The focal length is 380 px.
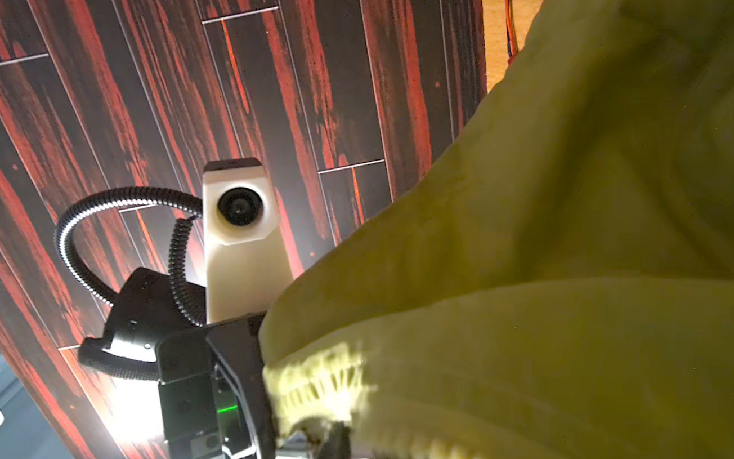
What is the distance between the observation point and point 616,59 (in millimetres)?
151

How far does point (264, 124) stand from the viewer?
0.597 m

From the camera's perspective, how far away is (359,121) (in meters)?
0.596

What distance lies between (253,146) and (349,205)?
179mm

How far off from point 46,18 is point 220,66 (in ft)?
0.786

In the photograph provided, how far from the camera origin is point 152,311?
0.825ft

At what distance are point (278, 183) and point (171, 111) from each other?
188mm

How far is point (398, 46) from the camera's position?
55.5cm

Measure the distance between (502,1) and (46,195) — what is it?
0.735 meters

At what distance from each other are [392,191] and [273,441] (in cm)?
53.1

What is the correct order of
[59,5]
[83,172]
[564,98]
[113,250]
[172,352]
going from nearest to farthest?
[564,98], [172,352], [59,5], [83,172], [113,250]

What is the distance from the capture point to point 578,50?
15.7 centimetres

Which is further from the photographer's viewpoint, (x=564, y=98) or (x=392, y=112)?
(x=392, y=112)

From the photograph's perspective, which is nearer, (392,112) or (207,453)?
(207,453)

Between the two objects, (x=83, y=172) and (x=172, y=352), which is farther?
(x=83, y=172)

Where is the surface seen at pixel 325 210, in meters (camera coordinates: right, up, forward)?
(-0.069, 0.031, 0.651)

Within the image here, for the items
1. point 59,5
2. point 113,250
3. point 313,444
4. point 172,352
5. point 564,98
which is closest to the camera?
point 313,444

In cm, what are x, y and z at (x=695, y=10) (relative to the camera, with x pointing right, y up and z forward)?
(12.9, 8.0, 14.2)

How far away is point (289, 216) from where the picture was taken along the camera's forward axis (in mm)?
656

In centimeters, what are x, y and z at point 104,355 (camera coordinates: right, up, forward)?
(-15.9, -7.1, 23.5)

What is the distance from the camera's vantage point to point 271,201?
0.637ft

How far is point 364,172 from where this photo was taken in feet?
2.057
